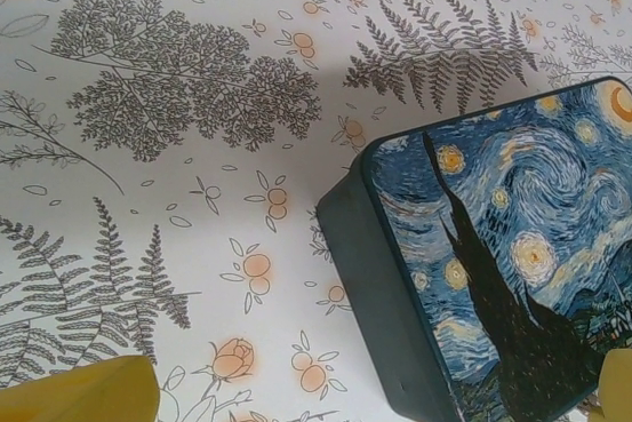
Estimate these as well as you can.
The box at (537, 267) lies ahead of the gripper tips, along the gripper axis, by ninety millimetres.
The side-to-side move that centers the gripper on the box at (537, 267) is sixty-nine millimetres right.
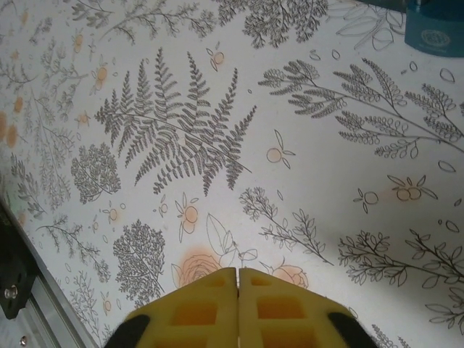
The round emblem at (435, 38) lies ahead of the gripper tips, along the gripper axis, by forty-seven millimetres.
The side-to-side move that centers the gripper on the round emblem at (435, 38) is seventy-five millimetres right.
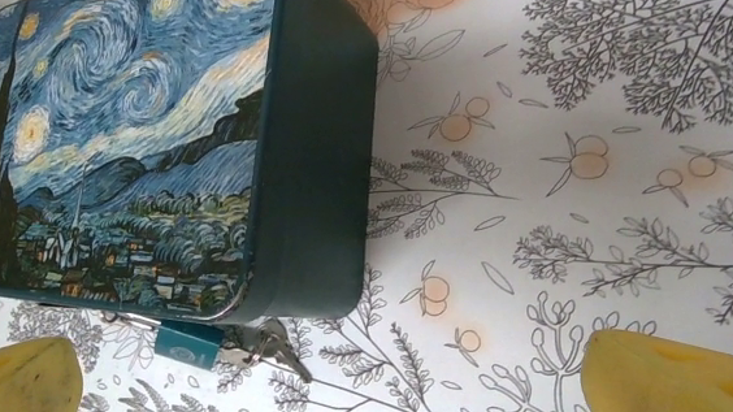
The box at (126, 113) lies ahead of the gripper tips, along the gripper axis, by ninety-two millimetres.
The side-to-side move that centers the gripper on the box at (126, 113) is sixty-seven millimetres left.
